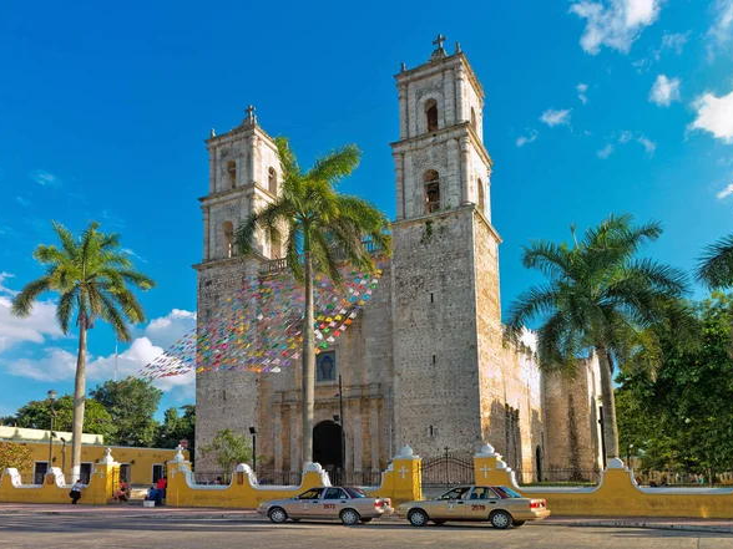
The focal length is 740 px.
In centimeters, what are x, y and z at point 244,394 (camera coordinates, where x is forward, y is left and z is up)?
(3256, 537, -528)

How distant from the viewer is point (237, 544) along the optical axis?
12.1m

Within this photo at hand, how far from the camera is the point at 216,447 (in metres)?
29.6

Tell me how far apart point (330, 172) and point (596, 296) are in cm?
869

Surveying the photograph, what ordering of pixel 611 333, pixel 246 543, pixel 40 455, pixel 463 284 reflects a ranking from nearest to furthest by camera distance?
1. pixel 246 543
2. pixel 611 333
3. pixel 463 284
4. pixel 40 455

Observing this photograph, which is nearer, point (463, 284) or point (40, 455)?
point (463, 284)

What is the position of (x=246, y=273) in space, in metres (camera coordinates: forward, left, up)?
(33.84, 5.52, 0.06)

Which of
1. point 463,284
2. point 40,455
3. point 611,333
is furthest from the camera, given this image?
point 40,455

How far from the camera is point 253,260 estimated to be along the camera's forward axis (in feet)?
111

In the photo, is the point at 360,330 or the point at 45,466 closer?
the point at 360,330

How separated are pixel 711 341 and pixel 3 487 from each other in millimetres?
26313

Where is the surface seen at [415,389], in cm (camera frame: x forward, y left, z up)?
(2852, -190, -443)

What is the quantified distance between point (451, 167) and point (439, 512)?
1684cm

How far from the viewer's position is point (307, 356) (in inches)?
842

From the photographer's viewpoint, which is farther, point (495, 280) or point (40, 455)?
point (40, 455)

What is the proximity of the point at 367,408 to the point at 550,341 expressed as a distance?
1087 centimetres

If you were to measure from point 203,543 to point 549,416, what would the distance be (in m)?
32.6

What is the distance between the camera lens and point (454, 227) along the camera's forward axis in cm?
2927

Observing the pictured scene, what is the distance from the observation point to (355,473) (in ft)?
96.9

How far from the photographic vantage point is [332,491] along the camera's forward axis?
17.2 m

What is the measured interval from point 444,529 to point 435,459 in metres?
12.3

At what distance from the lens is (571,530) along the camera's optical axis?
15.1m

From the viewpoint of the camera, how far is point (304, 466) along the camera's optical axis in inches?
827
